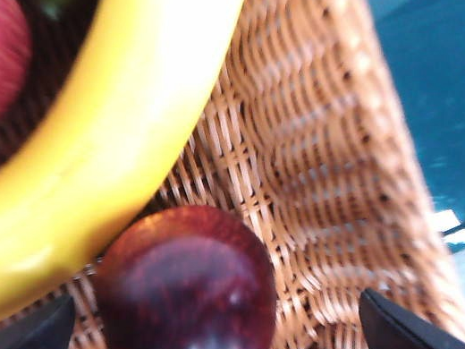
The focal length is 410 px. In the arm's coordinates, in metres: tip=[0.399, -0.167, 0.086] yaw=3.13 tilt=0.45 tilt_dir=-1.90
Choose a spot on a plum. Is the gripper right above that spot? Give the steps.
Plum: pixel (186, 303)
Spot straight below the gripper: (221, 303)
Offset right in the image ≈ -0.011 m
Offset up in the image ≈ 0.002 m
Image right, in the arm's axes = (cos(yaw), sin(yaw)) = (cos(3.13), sin(3.13)) = (-1.000, 0.012)
Image up, in the arm's axes = (-sin(yaw), cos(yaw)) = (-0.012, -1.000)
Move = offset right × image right + offset up × image up = -0.011 × (-1.000, 0.012) + 0.002 × (-0.012, -1.000) = (0.011, -0.002) m
Goal = tip + move = (0.399, -0.167) + (0.011, -0.002) = (0.410, -0.169) m
Length of the move = √(0.011² + (-0.002)²) = 0.011 m
Lined up (within 0.02 m)? 0.011 < 0.02, so yes
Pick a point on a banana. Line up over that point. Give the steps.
Banana: pixel (88, 169)
Spot straight below the gripper: (221, 303)
Offset right in the image ≈ -0.039 m
Offset up in the image ≈ 0.040 m
Image right, in the arm's axes = (cos(yaw), sin(yaw)) = (cos(3.13), sin(3.13)) = (-1.000, 0.012)
Image up, in the arm's axes = (-sin(yaw), cos(yaw)) = (-0.012, -1.000)
Move = offset right × image right + offset up × image up = -0.039 × (-1.000, 0.012) + 0.040 × (-0.012, -1.000) = (0.039, -0.040) m
Goal = tip + move = (0.399, -0.167) + (0.039, -0.040) = (0.438, -0.207) m
Length of the move = √(0.039² + (-0.040)²) = 0.056 m
Lined up already (within 0.02 m)? 0.056 ≥ 0.02, so no
